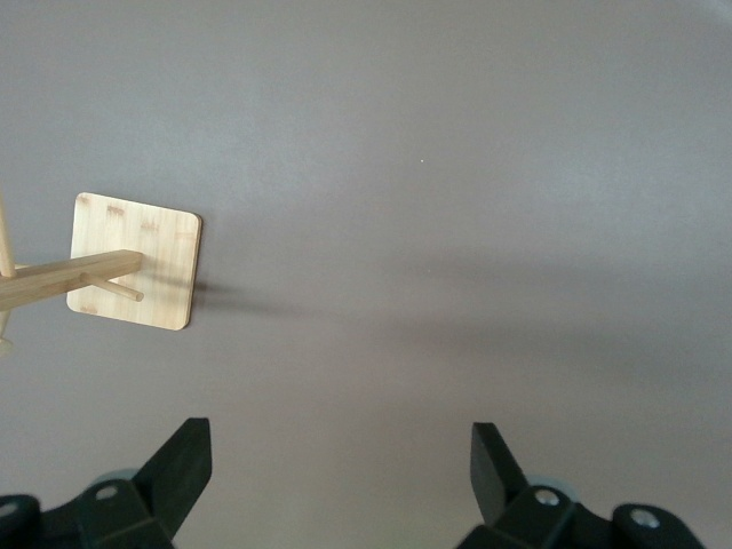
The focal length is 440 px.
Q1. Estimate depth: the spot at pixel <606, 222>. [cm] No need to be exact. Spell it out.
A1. fifty-nine centimetres

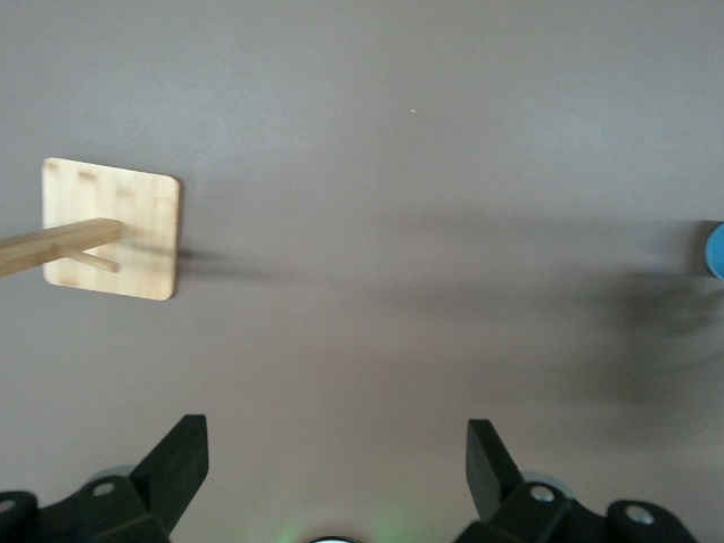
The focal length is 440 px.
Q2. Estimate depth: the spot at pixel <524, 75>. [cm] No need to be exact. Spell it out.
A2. fifty-three centimetres

